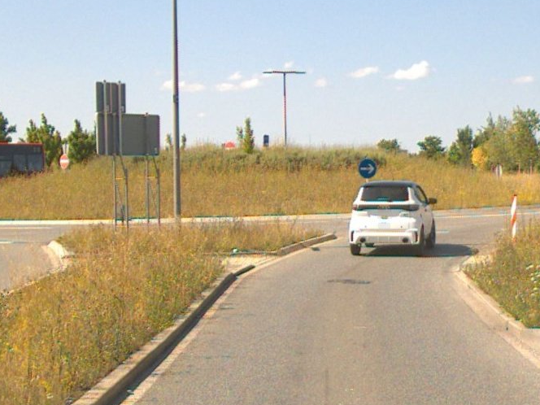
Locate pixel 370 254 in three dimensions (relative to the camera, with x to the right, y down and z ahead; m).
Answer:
(2.07, 1.02, 27.00)

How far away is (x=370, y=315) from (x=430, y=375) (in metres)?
5.42

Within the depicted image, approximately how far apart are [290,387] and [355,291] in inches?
358

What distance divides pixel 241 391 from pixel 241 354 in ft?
7.21

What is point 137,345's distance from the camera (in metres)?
12.3

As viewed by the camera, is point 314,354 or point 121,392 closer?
point 121,392

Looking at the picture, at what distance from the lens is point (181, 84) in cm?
2875

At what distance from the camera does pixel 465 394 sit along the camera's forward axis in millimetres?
10256

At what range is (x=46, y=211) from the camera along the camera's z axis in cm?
4102

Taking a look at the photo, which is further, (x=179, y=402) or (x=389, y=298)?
(x=389, y=298)

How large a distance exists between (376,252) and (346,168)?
19010mm

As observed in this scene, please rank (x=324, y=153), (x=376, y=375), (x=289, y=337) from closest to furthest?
(x=376, y=375)
(x=289, y=337)
(x=324, y=153)

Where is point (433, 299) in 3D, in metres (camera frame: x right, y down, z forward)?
(2.32, 1.31, 18.59)

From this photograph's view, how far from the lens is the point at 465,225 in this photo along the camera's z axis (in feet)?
112

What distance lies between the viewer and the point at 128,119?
29.7 m

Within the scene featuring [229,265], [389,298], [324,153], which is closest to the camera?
[389,298]

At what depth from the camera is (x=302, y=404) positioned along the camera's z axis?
9747 millimetres

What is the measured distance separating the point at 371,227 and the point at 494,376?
51.2 ft

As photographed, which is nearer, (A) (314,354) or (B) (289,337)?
(A) (314,354)

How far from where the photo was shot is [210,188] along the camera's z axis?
4317 cm

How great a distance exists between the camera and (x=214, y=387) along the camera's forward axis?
418 inches

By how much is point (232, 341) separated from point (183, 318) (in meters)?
1.48

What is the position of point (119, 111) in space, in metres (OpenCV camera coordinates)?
(-3.32, -1.94, 29.38)
